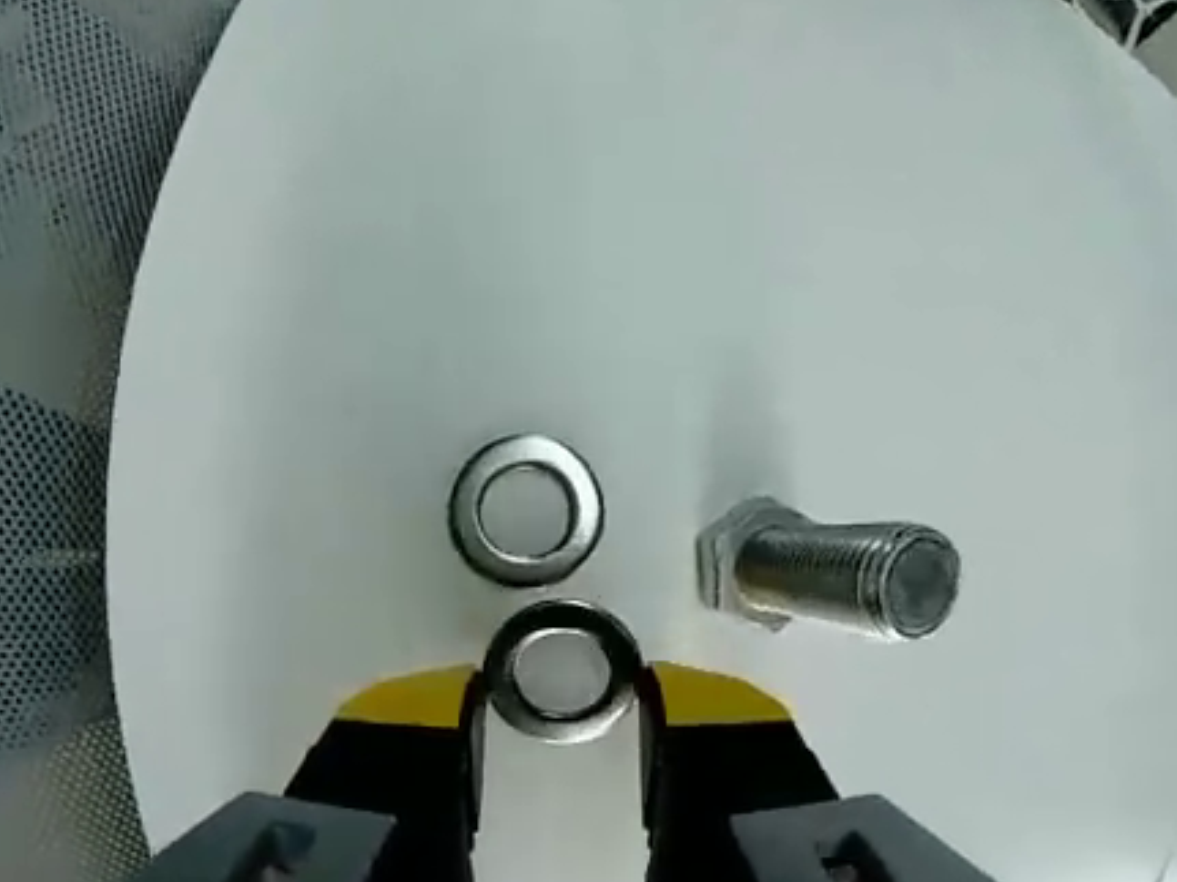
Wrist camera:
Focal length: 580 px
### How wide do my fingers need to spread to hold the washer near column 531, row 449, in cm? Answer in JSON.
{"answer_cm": 3.7}

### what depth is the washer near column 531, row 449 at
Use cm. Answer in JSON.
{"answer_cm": 14.1}

